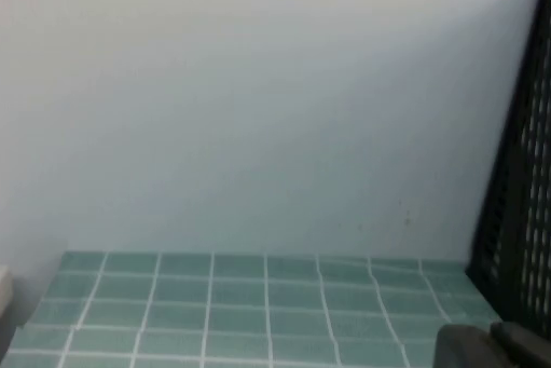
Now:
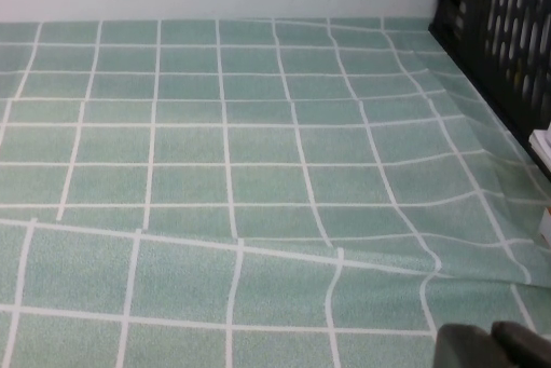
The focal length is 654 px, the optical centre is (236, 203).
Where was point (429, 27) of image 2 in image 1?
[465, 270]
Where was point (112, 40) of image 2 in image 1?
[169, 271]
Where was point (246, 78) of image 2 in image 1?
[291, 314]
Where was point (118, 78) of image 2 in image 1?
[172, 309]
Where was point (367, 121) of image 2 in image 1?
[409, 365]
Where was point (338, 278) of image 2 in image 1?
out of view
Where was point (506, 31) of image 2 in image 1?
[539, 287]
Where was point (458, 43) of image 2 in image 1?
[495, 290]
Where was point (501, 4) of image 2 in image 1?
[533, 262]
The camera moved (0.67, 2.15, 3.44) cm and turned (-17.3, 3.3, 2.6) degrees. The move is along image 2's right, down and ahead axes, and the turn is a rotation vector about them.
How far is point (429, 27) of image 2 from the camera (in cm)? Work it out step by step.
In image 1: (465, 270)
Lens distortion: small
Corrected for the turn = (465, 270) rotated by (17.3, -3.3, -2.6) degrees = (425, 61)
Disparity in y = 61 - 27 = 34 px
Pixels from centre = 61 - 203 = -142 px
Depth = (focal length · move down - pixels from centre · move ahead) / disparity = (654 · 2.15 - (-142) · 3.44) / 34 = (1406.1 - (-488.48)) / 34 = 1894.58 / 34 = 55.7 cm
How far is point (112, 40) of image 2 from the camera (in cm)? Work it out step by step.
In image 1: (169, 271)
Lens distortion: small
Corrected for the turn = (169, 271) rotated by (17.3, -3.3, -2.6) degrees = (128, 75)
Disparity in y = 75 - 40 = 35 px
Pixels from centre = 75 - 203 = -128 px
Depth = (focal length · move down - pixels from centre · move ahead) / disparity = (654 · 2.15 - (-128) · 3.44) / 35 = (1406.1 - (-440.32)) / 35 = 1846.42 / 35 = 52.8 cm
